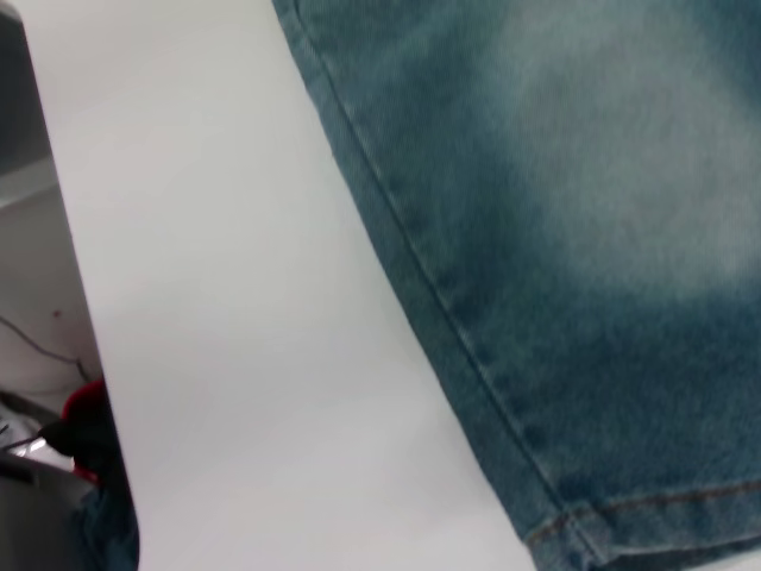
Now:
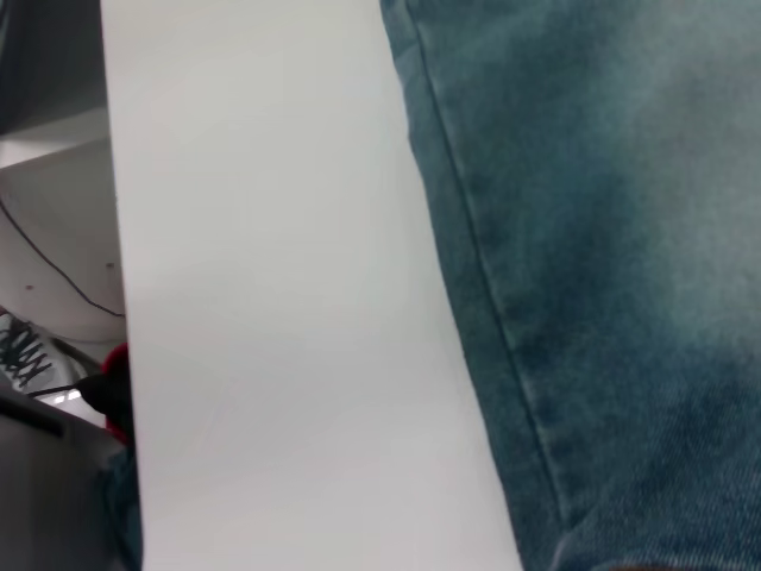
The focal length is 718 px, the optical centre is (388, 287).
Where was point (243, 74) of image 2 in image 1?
[173, 114]
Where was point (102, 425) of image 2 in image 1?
[71, 468]
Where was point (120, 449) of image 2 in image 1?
[90, 488]
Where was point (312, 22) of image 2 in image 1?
[229, 62]
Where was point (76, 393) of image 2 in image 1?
[40, 442]
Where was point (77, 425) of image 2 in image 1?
[46, 471]
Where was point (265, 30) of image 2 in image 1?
[188, 74]
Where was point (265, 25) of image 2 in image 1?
[188, 69]
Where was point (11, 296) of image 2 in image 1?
out of view
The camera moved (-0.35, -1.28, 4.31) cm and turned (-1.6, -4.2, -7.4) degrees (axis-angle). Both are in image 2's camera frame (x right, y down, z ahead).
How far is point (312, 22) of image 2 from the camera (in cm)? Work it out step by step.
Match in image 1: (229, 62)
Lens distortion: small
Without the rotation = (229, 62) rotated by (1.6, 4.2, 7.4) degrees = (313, 27)
Parallax in y = 27 - 22 = 5 px, too small to triangulate
Depth by eye ≈ 31.8 cm
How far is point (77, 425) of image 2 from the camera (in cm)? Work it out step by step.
Match in image 1: (46, 471)
Lens distortion: small
Without the rotation = (46, 471) rotated by (1.6, 4.2, 7.4) degrees = (92, 404)
Parallax in y = 404 - 425 = -21 px
Pixels from centre = 404 - 287 = 117 px
Depth = (focal length * move down - pixels from centre * move ahead) / parallax = (718 * (-1.28) - 117 * 4.31) / (-21) = (-919.04 - 504.27) / (-21) = -1423.31 / (-21) = 67.8 cm
